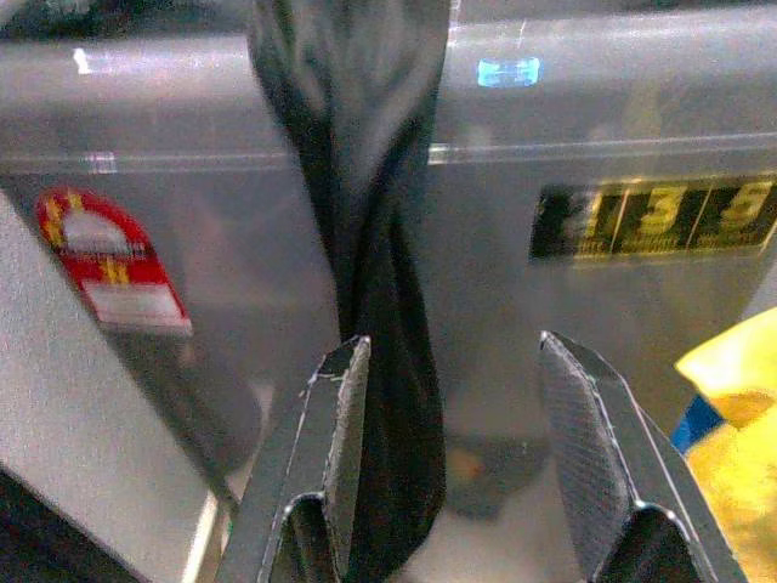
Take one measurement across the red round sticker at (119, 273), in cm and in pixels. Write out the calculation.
Physical size ≈ 12.3 cm
Edge pixels: (63, 187), (157, 331)
Size in pixels = √((157 − 63)² + (331 − 187)²) = 172 px
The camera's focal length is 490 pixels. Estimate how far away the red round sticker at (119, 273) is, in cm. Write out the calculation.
Depth = focal length × physical size / size in pixels = 490 × 12.3 / 172 = 35.0 cm
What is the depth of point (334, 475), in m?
0.073
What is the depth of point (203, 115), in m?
0.259
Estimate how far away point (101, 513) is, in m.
0.562
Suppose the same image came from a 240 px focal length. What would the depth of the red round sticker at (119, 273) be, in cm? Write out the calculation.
Depth = focal length × physical size / size in pixels = 240 × 12.3 / 172 = 17.2 cm
